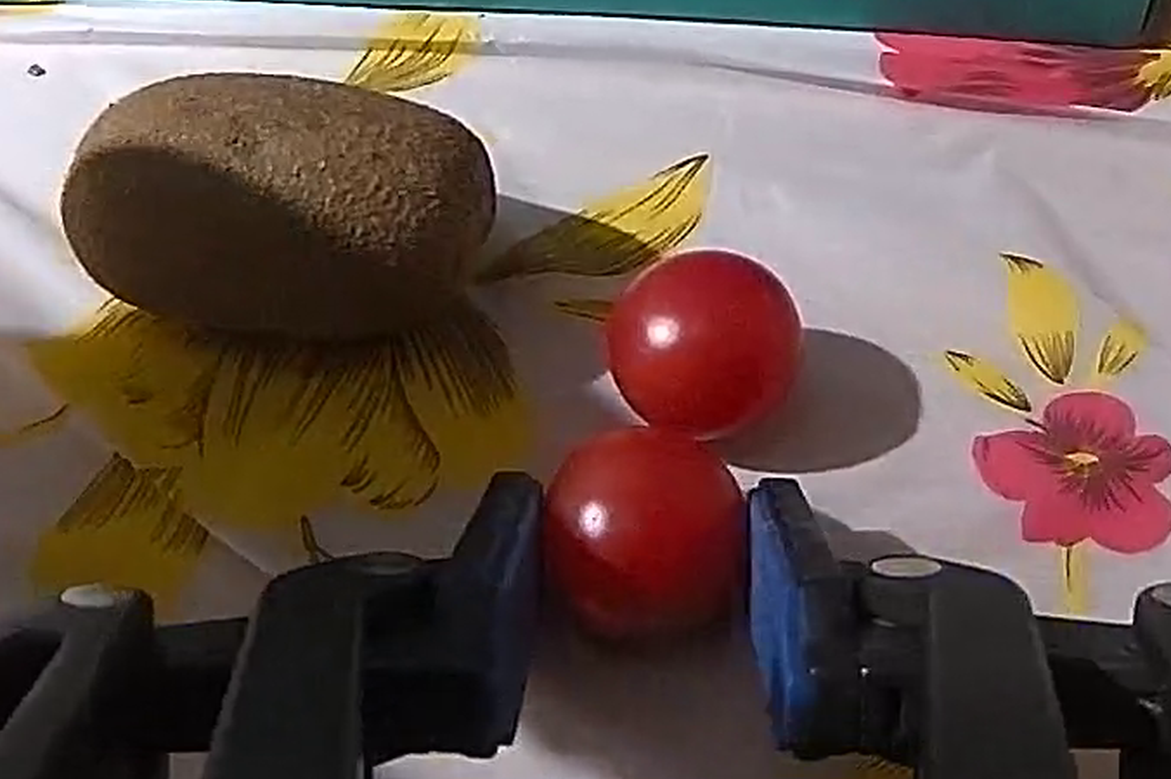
**Which of the cherry tomato near (643, 534) or the brown kiwi near (278, 205) would a wiper moving upward from the image's bottom border reach sooner?**
the cherry tomato

**When the brown kiwi near (278, 205) and the cherry tomato near (643, 534) are slid together sideways, which edge of the brown kiwi near (278, 205) makes contact, right or left?**
right

**If the camera were centred on the cherry tomato near (643, 534) and should pan to centre the brown kiwi near (278, 205), which pan direction would be an error, right or left?**
right

